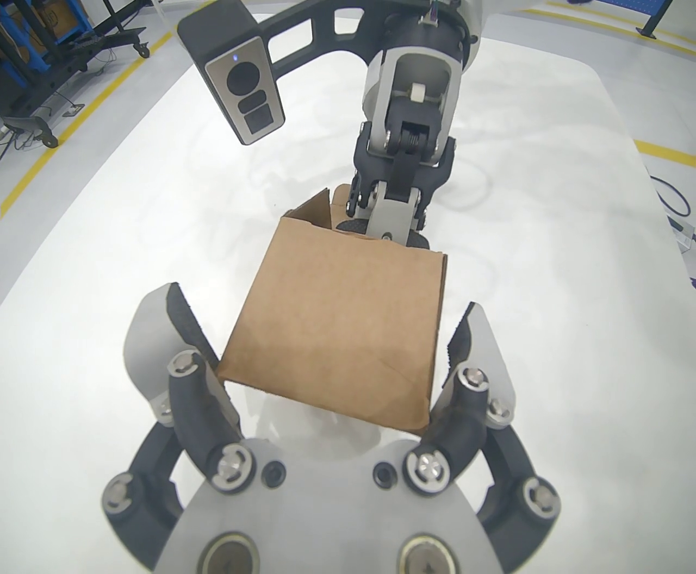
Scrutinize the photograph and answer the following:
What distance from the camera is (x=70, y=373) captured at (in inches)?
6.89

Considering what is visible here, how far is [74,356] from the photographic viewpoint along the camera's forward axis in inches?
7.10

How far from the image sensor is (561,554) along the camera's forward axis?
126 millimetres

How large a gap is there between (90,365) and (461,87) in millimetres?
485

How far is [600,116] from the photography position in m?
0.300

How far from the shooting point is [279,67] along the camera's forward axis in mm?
141

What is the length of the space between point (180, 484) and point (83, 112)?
2286 mm

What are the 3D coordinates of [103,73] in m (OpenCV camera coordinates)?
(-1.624, -1.543, 1.649)

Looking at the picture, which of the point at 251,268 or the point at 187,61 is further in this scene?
the point at 187,61

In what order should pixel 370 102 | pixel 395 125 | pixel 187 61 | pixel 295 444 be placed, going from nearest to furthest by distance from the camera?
pixel 395 125 < pixel 370 102 < pixel 295 444 < pixel 187 61

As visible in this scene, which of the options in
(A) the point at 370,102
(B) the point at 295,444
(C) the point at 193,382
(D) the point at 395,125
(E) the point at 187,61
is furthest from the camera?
(E) the point at 187,61

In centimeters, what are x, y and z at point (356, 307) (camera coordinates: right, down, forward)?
(1.0, 0.7, 11.1)

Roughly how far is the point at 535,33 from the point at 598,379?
108.49 inches

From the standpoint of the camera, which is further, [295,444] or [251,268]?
[251,268]

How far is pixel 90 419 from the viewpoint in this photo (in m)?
0.162

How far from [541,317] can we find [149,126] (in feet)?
1.449

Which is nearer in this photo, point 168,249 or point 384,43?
point 384,43

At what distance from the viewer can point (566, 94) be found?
319 millimetres

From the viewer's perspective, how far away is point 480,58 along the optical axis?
35.6 centimetres

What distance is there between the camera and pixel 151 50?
1.743 metres

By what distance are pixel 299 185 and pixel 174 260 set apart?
130 millimetres

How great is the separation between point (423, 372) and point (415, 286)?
0.037 metres

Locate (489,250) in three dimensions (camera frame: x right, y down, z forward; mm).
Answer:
(132, -34, 216)
